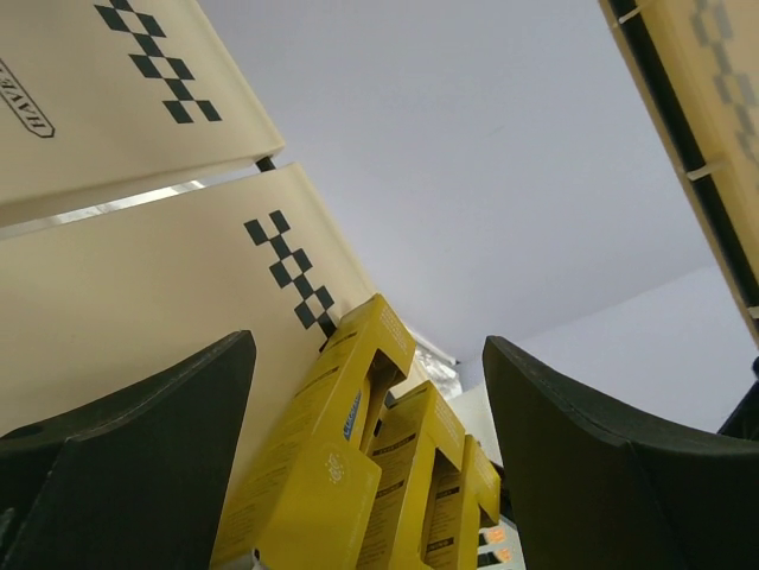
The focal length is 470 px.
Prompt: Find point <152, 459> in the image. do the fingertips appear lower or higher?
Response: In the image, the fingertips appear higher than point <152, 459>.

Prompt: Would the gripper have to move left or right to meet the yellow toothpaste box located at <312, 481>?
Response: Easy: left.

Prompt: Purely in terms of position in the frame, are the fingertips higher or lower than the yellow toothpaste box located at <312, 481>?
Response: The fingertips are higher in the frame.

